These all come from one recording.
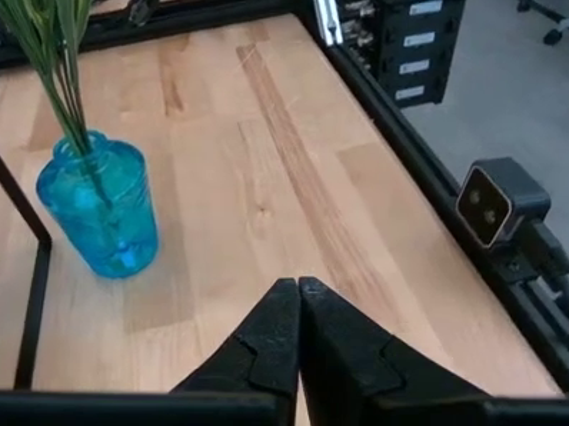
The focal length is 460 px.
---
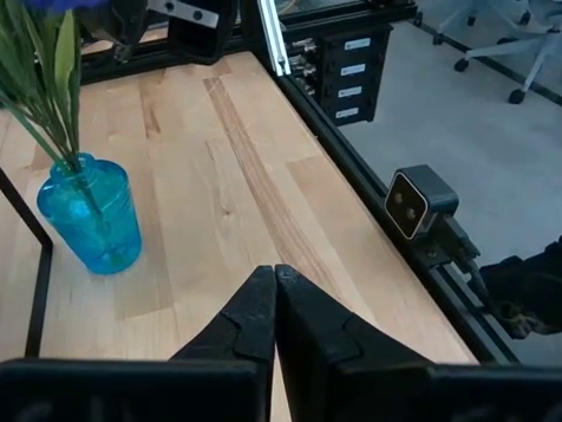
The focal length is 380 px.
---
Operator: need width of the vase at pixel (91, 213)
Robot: 6.3 cm
